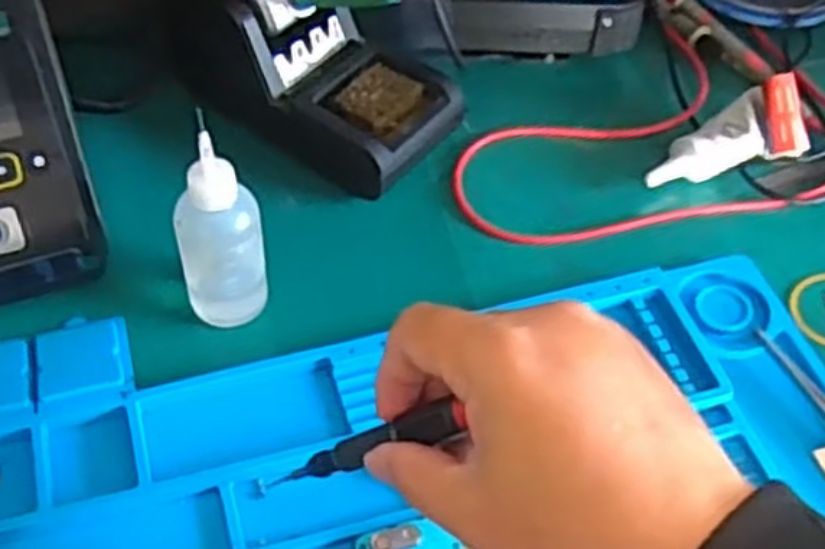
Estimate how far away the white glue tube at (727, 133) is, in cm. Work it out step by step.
Edges: (644, 177), (808, 135)
Physical size: about 8.7 cm
Size in pixels = sqrt((808 - 644)^2 + (177 - 135)^2) = 169 px
Focal length: about 980 px
Distance = focal length * physical size / size in pixels = 980 * 8.7 / 169 = 50.4 cm
